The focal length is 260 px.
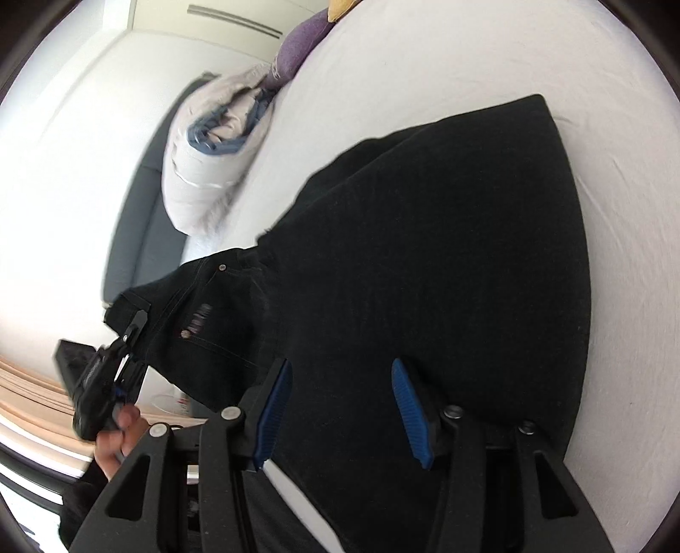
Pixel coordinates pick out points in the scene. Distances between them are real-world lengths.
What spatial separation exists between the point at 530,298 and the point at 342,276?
0.116 metres

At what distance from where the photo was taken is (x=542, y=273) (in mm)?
75

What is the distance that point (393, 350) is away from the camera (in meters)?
0.132

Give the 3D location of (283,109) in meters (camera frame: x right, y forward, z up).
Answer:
(-0.170, 0.623, 0.549)

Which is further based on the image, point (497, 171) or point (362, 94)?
point (362, 94)

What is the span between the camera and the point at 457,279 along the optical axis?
0.106 m

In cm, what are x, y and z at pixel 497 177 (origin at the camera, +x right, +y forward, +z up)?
(6.7, 8.9, 5.0)

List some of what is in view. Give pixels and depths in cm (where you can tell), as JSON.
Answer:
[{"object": "black pants", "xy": [425, 263], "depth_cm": 12.1}, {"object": "rolled duvet", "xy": [212, 161], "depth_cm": 66.9}, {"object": "bed", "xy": [488, 51]}]

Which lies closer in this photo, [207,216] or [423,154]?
[423,154]

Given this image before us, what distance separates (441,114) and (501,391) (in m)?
0.174

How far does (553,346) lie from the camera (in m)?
0.069

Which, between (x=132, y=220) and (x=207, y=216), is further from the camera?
(x=132, y=220)

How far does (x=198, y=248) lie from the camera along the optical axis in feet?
3.694

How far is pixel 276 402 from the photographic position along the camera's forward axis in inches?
3.75

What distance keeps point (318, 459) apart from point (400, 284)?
0.424 ft

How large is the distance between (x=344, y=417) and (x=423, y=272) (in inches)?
3.97

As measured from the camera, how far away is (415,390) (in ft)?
0.315

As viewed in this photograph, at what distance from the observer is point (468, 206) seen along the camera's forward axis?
3.99 inches
